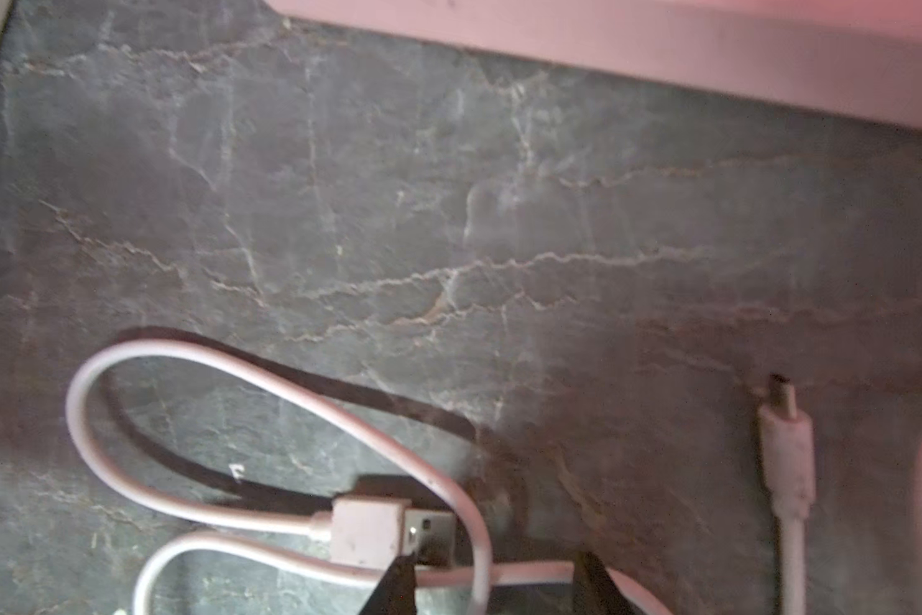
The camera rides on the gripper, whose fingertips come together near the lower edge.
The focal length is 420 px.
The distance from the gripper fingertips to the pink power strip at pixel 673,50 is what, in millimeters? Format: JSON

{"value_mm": 111}

